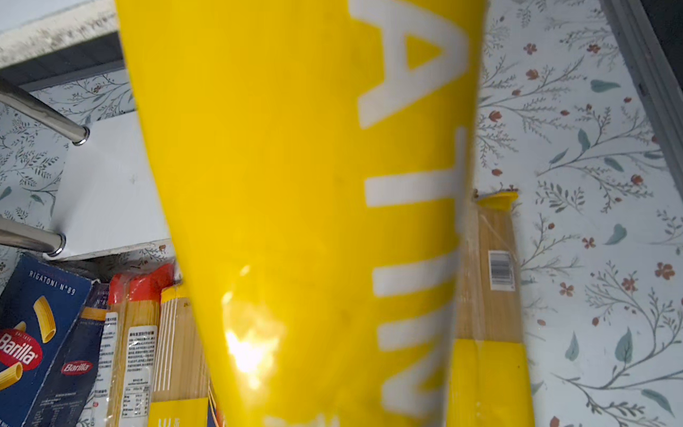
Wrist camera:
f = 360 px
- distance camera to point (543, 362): 36.6 cm
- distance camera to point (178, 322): 45.4 cm
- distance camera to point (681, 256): 35.5 cm
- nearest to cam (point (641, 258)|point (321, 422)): point (321, 422)
